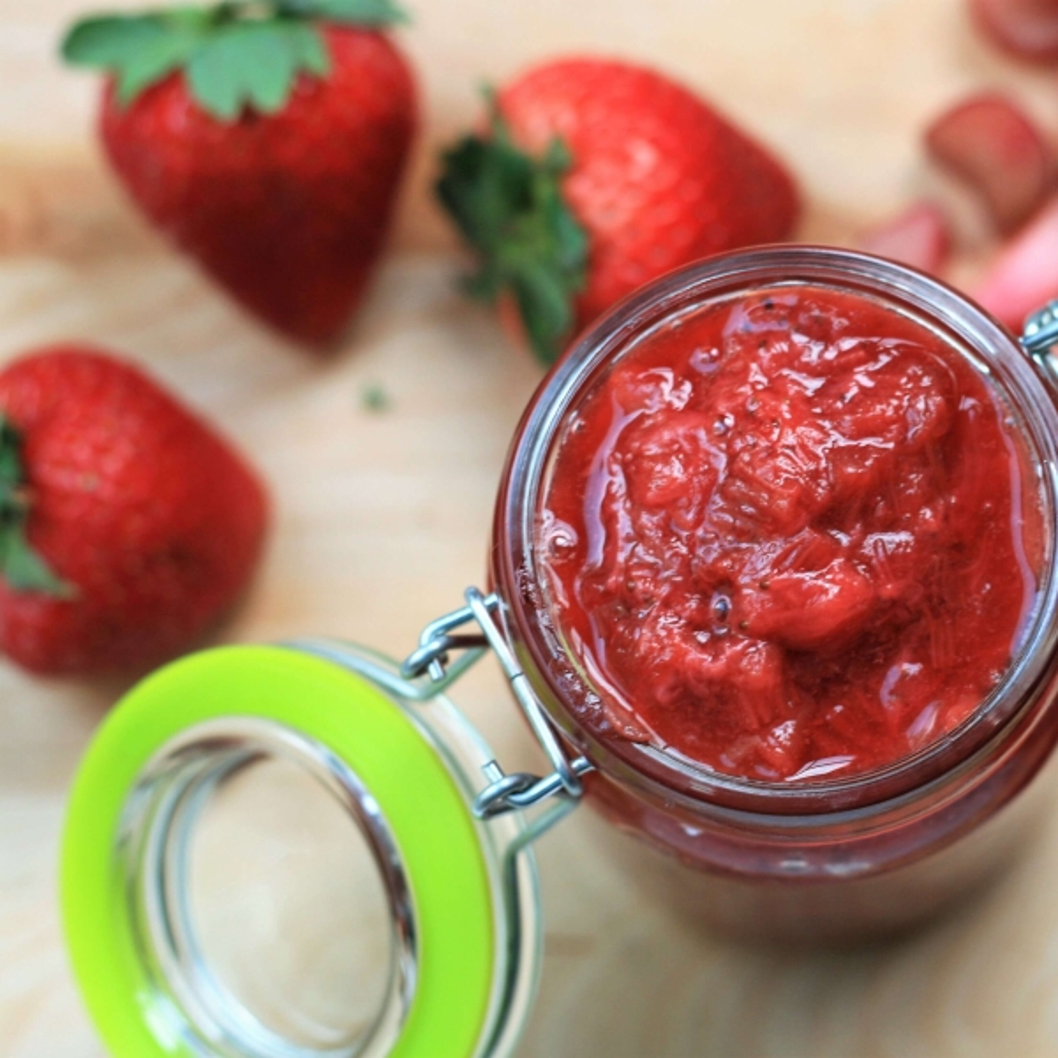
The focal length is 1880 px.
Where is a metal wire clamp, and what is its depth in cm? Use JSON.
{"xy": [522, 692], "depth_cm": 22.0}
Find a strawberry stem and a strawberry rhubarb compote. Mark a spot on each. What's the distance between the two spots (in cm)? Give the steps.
Strawberry stem: at (517, 230), depth ≈ 28.4 cm
Strawberry rhubarb compote: at (792, 535), depth ≈ 20.7 cm
Gap in the image plane ≈ 5.5 cm
Depth gap = 28.4 − 20.7 = 7.7 cm
Straight-line distance = √(gap in the image plane² + depth gap²) = √(5.5² + 7.7²) = 9.5 cm
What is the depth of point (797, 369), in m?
0.215
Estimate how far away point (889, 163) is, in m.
0.294
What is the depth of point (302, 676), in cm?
23.4
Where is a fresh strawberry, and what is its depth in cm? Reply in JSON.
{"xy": [603, 193], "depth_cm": 27.5}
